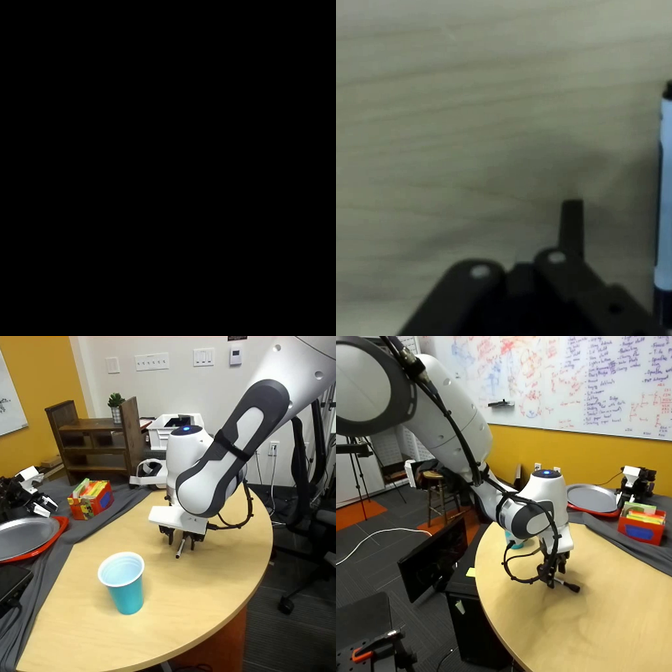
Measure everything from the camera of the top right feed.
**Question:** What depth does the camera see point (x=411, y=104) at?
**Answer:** It's 0.152 m away.

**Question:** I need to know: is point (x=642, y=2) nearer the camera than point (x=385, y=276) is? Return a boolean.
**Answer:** True

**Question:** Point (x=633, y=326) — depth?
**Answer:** About 0.087 m from the camera.

